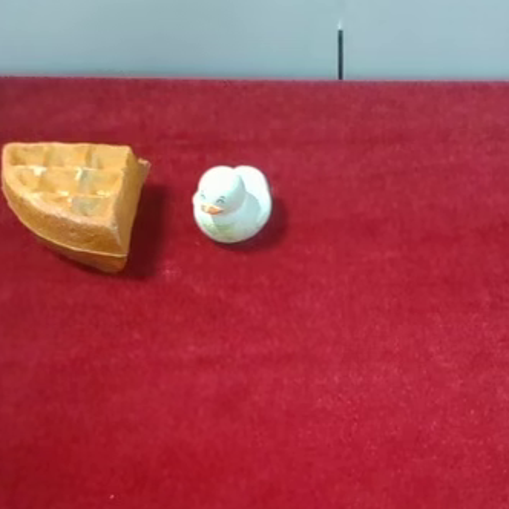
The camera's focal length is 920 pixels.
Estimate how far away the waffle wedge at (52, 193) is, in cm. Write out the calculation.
Real size ≈ 7.6 cm
Endpoints: (1, 181), (134, 213)
Size in pixels = √((134 - 1)² + (213 - 181)²) = 137 px
Distance = focal length · real size / size in pixels = 920 · 7.6 / 137 = 51.0 cm
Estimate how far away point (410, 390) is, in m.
0.473
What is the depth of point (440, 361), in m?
0.486
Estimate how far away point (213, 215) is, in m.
0.525
